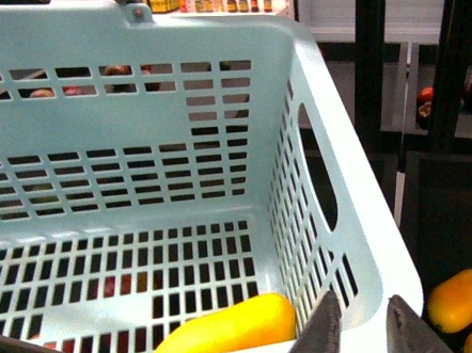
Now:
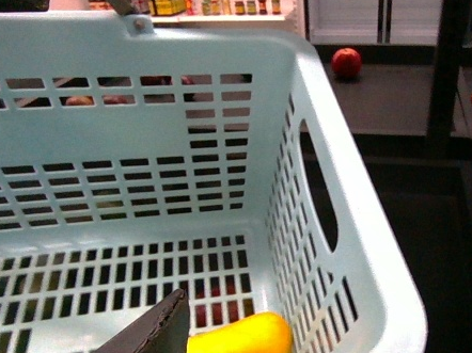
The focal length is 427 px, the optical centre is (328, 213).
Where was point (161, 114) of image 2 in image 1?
[163, 102]
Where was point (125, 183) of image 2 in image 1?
[129, 172]
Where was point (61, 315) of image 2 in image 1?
[71, 300]
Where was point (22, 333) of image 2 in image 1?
[34, 318]
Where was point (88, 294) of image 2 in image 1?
[96, 280]
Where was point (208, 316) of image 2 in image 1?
[214, 299]
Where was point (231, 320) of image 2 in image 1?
[236, 302]
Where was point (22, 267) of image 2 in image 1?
[31, 255]
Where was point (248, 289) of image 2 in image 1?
[252, 272]
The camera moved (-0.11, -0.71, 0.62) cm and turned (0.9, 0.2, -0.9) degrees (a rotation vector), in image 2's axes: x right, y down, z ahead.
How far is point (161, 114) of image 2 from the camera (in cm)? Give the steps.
Same point in image 1: (163, 102)
Lens distortion: small
With the camera's turn undone = (163, 102) rotated by (-0.9, -0.2, 0.9) degrees = (164, 106)
Disparity in y = 106 - 114 = -8 px, too small to triangulate
Depth ≈ 33.7 cm
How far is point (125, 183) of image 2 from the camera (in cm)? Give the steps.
Same point in image 1: (129, 172)
Lens distortion: small
With the camera's turn undone = (129, 172) rotated by (-0.9, -0.2, 0.9) degrees = (128, 176)
Disparity in y = 176 - 183 = -7 px, too small to triangulate
Depth ≈ 37.1 cm
